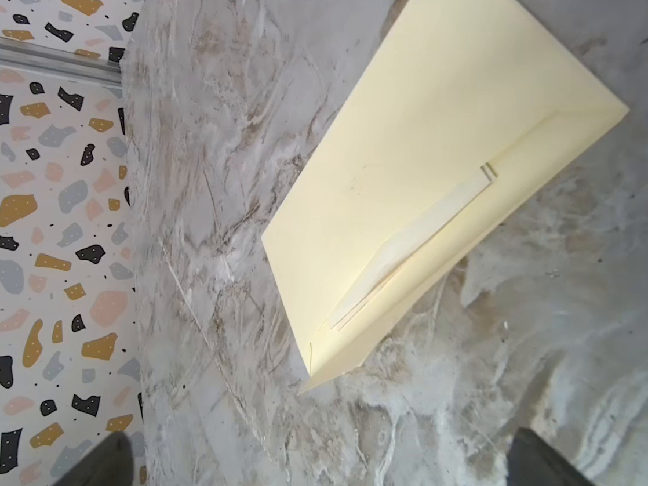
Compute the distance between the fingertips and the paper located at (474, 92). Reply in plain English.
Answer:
The paper located at (474, 92) lies roughly 5.8 in from the fingertips.
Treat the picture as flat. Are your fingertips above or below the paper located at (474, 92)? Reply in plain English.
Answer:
The fingertips appear below the paper located at (474, 92) in the picture.
